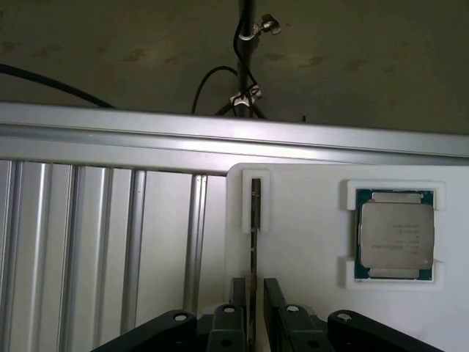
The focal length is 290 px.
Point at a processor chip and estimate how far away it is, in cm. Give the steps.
Pixel: (394, 219)
Endpoints: (394, 278), (395, 191)
Apparent span = sqrt((395 - 394)**2 + (278 - 191)**2) = 87 px
Real span ~ 5.1 cm
Distance from the camera = focal length * real span / apparent span = 290 * 5.1 / 87 = 17.0 cm
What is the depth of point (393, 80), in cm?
106.5
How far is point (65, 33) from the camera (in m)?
1.071
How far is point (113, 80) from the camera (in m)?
1.061
